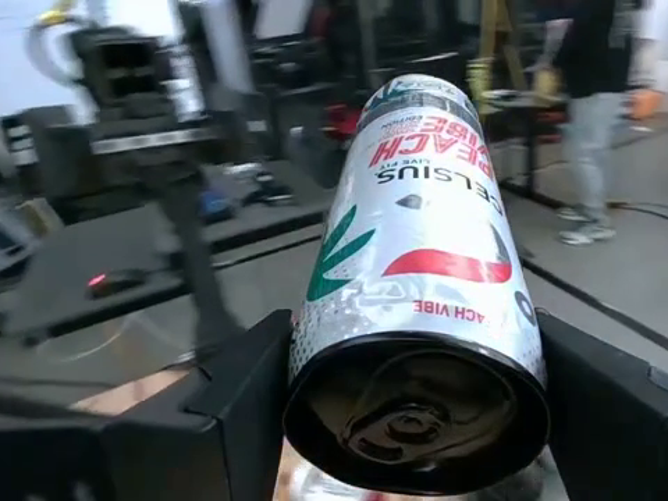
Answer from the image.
Prompt: In terms of distance to the camera, which is greater: the spot at (610, 291) or the spot at (372, 334)?
Response: Of the spot at (610, 291) and the spot at (372, 334), the more remote from the camera is the spot at (610, 291).

Prompt: What's the camera's distance to the spot at (29, 253)?
Response: By my estimate, the spot at (29, 253) is 2.6 meters from the camera.

Prompt: For the spot at (297, 128) and the spot at (0, 234), whose distance to the camera is larger?
Response: Between the spot at (0, 234) and the spot at (297, 128), the one that lies farther from the camera is the spot at (297, 128).

Prompt: Compute the norm of the vector from the spot at (0, 234) to the spot at (430, 419).
Response: In the real scene, the spot at (0, 234) and the spot at (430, 419) are separated by 3.0 meters, point to point.

Prompt: What's the camera's distance to the spot at (430, 419)?
Response: The estimated depth of the spot at (430, 419) from the camera is 0.1 meters.

Prompt: Determine whether the spot at (452, 344) is positioned at a distance of less than 0.048 meters from the camera. (yes/no)
Response: No

